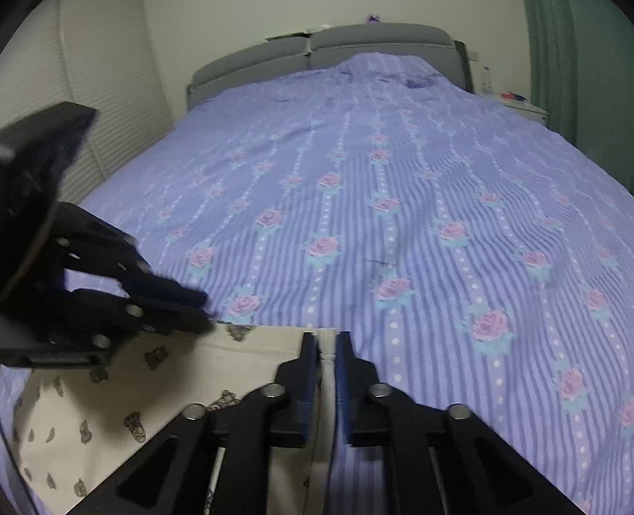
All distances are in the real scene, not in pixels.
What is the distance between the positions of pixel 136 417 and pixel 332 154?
32.6 centimetres

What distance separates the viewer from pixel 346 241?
189 millimetres

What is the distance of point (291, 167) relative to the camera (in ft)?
0.999

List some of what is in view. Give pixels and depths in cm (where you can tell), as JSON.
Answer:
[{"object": "headboard", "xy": [322, 54], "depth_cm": 118.4}, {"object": "bedspread", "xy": [407, 215], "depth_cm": 19.5}, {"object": "nightstand", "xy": [530, 109]}, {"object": "garment", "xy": [123, 385], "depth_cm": 12.5}]

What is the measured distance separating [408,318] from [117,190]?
70.7 cm

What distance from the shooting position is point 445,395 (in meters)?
0.099

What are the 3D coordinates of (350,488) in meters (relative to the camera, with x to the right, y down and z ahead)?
(0.013, 0.099, 0.079)

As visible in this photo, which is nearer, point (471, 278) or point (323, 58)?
point (471, 278)

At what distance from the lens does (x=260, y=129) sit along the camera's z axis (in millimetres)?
493

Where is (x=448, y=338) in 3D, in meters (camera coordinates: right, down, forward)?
(0.068, 0.042, 0.119)

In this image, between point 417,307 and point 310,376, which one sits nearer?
point 310,376

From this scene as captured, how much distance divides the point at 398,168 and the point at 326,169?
0.259 ft

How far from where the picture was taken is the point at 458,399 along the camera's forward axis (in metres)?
0.095

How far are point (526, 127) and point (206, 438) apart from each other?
64.4 cm

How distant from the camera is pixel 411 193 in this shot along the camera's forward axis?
0.702ft

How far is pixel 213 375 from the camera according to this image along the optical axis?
0.131m

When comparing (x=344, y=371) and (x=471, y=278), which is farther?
(x=471, y=278)

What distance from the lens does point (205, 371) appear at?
0.133 meters
